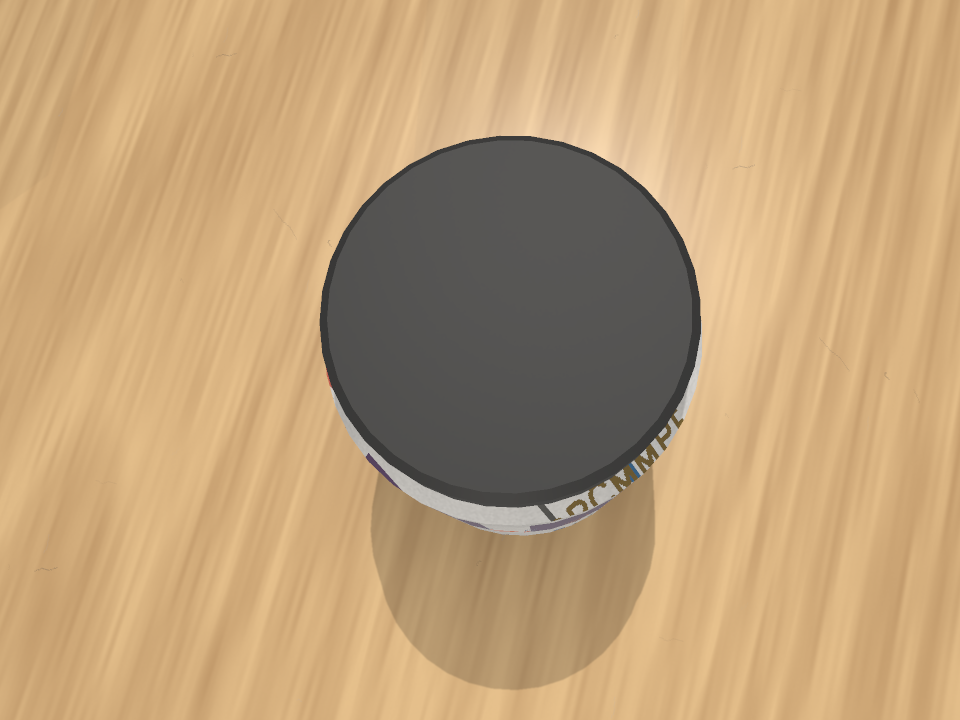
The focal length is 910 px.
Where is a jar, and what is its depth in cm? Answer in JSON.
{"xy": [512, 332], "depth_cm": 17.9}
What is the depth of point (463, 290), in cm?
18.1
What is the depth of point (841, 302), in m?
0.294
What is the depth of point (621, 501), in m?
0.285
